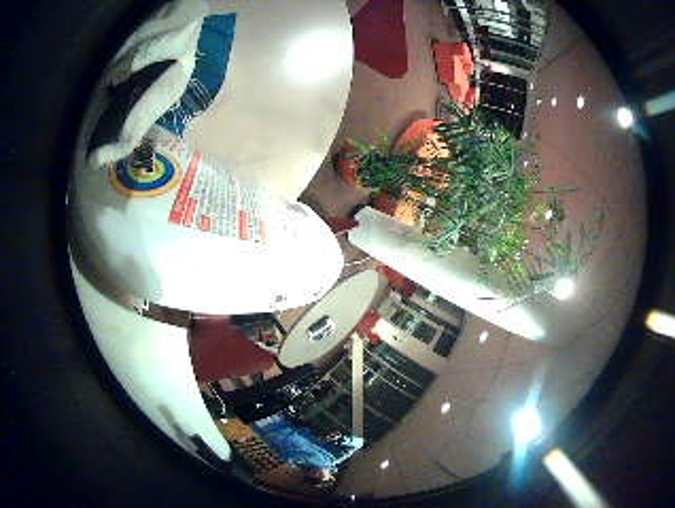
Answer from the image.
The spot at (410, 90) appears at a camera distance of 1.43m.
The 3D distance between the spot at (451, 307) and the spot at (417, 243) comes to 4.26m.
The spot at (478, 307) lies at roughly 1.07m from the camera.
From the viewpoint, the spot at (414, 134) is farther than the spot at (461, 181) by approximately 1.23m.
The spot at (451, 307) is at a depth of 4.26m.
